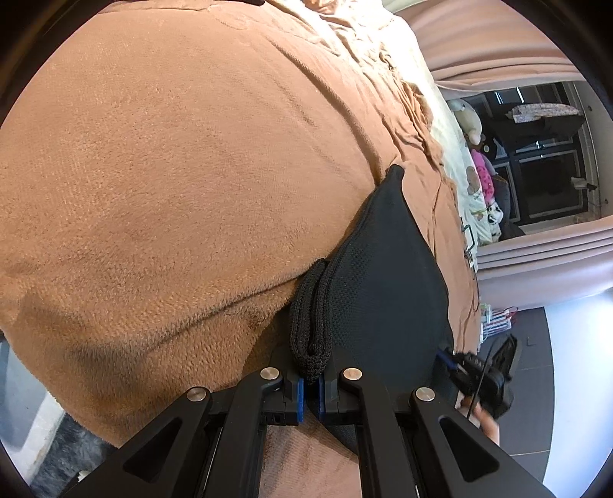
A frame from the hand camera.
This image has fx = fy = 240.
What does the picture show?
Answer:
A wide-angle view of a black gripper at a dark piece of fabric lying on a brown blanket.
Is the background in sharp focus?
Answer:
No, it's a bit soft.
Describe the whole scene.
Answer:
A black gripper reaches over a bed-like surface covered with a rumpled brown blanket, where a dark piece of fabric lies partly bunched up near the gripper. To the right, another black device is visible with what look like fingers beside it. Pale pinkish curtains, a stuffed toy and a dark cabinet-like piece with glass panels are in the background.
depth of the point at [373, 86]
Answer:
41.5 centimetres
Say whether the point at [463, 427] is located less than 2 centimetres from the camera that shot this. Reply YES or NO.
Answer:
NO
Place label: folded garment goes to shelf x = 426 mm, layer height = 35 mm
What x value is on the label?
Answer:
426 mm
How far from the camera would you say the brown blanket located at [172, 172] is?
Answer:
9.2 centimetres
